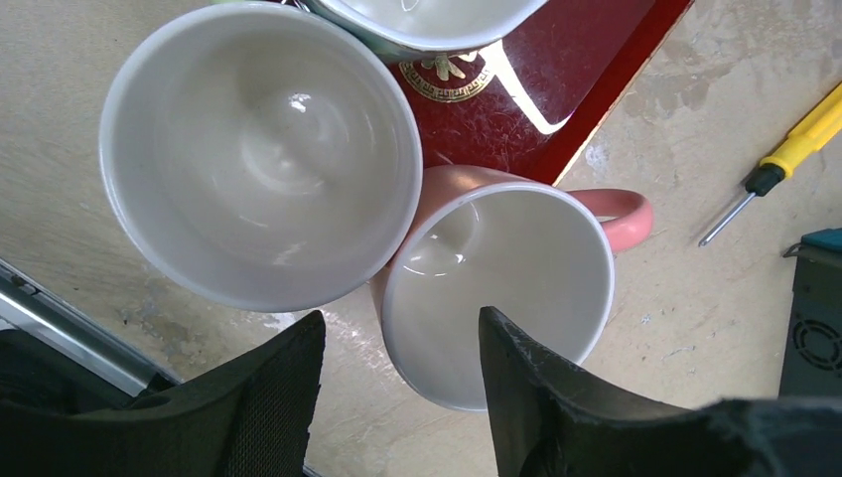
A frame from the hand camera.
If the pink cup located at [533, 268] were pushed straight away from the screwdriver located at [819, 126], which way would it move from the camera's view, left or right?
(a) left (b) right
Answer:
a
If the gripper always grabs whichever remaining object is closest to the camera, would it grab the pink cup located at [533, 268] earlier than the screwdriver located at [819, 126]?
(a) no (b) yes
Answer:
b
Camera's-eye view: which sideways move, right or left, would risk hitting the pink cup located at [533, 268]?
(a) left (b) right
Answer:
b
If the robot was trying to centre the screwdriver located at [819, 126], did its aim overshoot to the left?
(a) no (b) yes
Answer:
b
